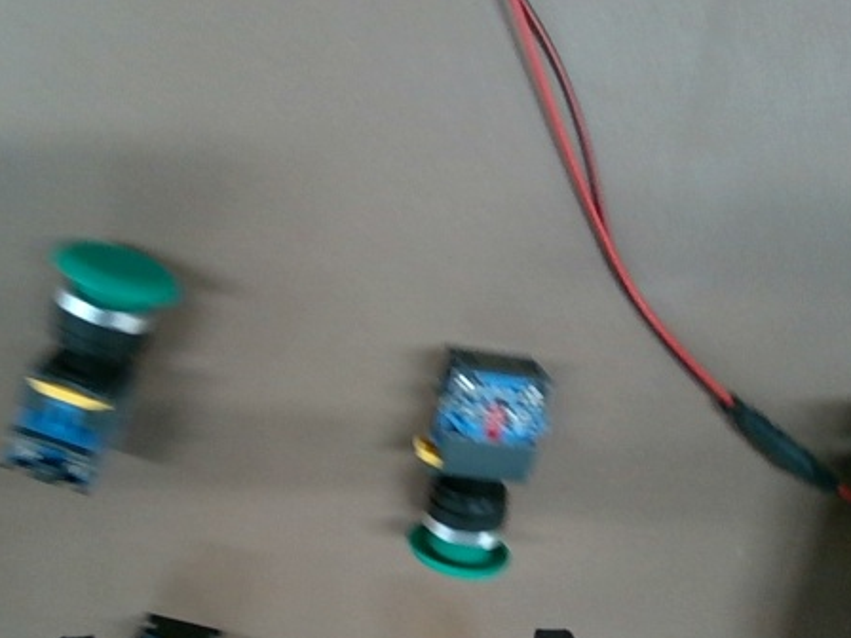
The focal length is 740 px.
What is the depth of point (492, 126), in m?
0.242
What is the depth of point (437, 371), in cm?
27.2
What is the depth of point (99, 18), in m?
0.227
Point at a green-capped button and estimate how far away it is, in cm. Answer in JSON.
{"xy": [118, 278], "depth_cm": 22.9}
